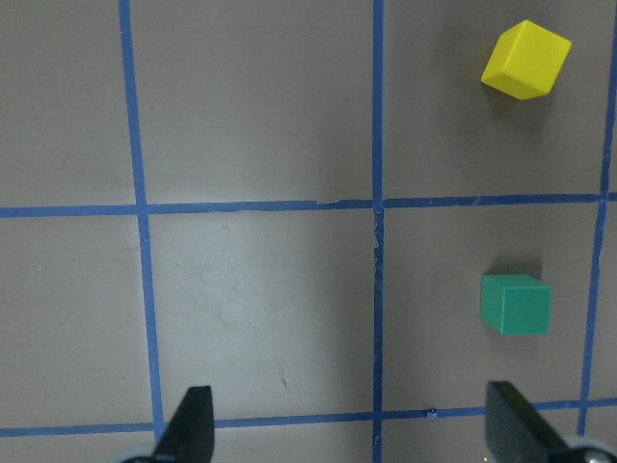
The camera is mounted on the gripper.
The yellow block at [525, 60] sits 37 centimetres from the gripper's fingertips.
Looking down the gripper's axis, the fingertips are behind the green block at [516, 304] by 27 centimetres.
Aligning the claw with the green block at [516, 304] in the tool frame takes 19 centimetres to the right and 4 centimetres down.
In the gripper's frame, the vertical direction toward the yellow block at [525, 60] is up.
